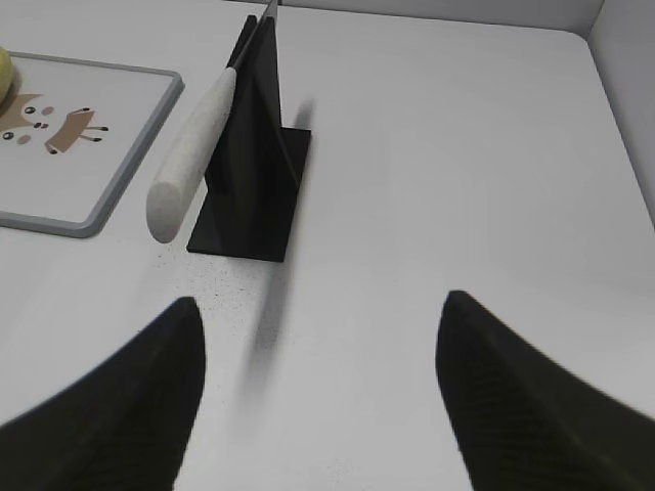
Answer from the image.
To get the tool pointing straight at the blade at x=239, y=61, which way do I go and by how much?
left: 0.055 meters; up: 0.032 meters
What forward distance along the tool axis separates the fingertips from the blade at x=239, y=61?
0.275 meters
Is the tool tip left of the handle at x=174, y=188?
nope
